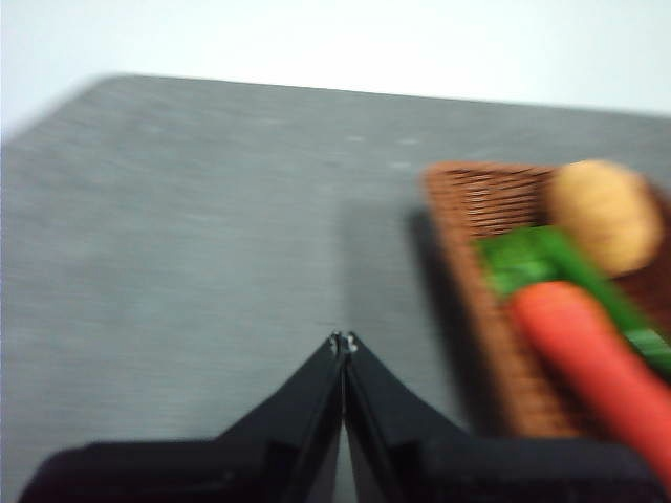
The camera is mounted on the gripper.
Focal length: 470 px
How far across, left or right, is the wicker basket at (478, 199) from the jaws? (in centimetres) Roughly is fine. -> right by 11 cm
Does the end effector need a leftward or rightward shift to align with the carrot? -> right
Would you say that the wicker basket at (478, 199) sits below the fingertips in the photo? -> no
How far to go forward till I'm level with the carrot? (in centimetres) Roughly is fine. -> 11 cm
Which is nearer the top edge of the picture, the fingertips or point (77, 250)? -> point (77, 250)
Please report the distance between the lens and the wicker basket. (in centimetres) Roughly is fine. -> 39 cm
